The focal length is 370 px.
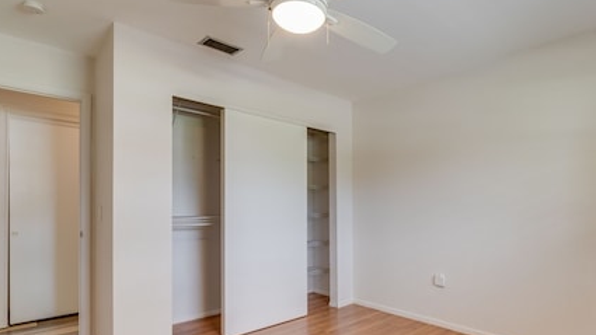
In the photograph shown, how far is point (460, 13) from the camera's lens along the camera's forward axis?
2.37 m

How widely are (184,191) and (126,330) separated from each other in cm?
148

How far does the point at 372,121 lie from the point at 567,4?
2.16 metres

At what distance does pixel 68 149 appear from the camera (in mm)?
4152

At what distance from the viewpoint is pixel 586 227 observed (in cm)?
236

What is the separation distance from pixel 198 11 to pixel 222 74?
803mm

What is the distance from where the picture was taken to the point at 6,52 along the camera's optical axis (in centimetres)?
305

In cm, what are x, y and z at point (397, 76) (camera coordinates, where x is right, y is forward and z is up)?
(96, 350, 85)

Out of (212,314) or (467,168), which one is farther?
(212,314)

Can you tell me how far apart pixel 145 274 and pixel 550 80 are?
3309 mm

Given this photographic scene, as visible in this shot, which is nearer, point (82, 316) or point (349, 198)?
point (82, 316)

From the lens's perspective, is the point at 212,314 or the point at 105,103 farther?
the point at 212,314

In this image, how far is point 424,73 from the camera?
339 cm

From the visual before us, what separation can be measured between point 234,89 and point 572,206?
9.35 feet

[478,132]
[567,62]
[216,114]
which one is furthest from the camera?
[216,114]

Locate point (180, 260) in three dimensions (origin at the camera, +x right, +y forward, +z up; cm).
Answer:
(-111, 374, -91)

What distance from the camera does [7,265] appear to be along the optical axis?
379cm

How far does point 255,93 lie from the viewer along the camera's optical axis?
3560 millimetres

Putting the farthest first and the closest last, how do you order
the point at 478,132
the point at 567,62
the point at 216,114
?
the point at 216,114 > the point at 478,132 > the point at 567,62

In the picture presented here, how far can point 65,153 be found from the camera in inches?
163

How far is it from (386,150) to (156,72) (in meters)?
2.24

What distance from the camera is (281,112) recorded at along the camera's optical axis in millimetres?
3745

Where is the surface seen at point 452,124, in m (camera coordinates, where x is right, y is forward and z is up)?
(1.44, 3.33, 0.40)
